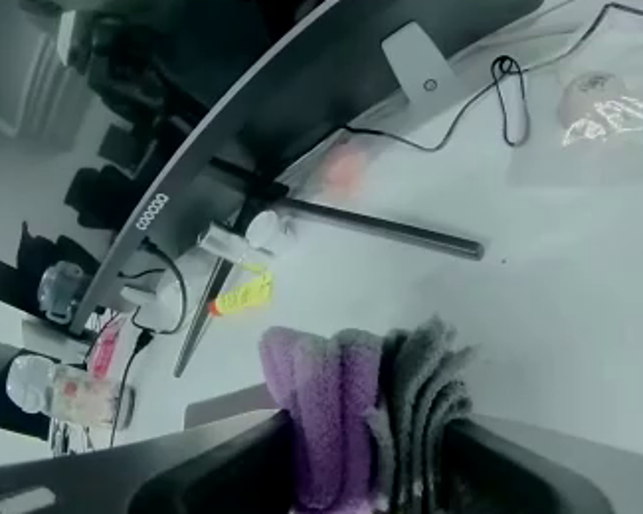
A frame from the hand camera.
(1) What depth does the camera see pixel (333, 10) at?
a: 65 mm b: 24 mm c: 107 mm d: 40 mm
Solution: c
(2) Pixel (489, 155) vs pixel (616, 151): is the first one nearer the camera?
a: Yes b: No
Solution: b
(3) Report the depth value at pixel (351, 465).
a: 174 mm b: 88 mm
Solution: b
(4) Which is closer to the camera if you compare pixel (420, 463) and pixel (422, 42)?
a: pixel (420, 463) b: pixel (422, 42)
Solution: a
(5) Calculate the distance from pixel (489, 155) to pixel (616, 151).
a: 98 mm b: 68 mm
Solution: b
